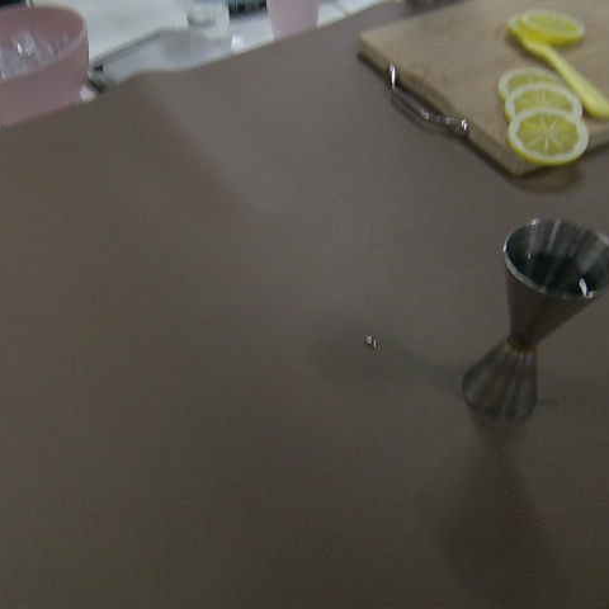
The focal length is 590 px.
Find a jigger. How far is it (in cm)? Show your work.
Location: (563, 265)
Endpoints: (468, 403), (582, 227)
Size in the image = √((582 - 468)² + (403 - 227)²) = 210 px
True size ≈ 11.0 cm
Depth = focal length · true size / size in the image = 590 · 11.0 / 210 = 30.9 cm
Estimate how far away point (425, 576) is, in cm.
28.1
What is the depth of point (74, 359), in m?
0.37
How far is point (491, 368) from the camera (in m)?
0.33
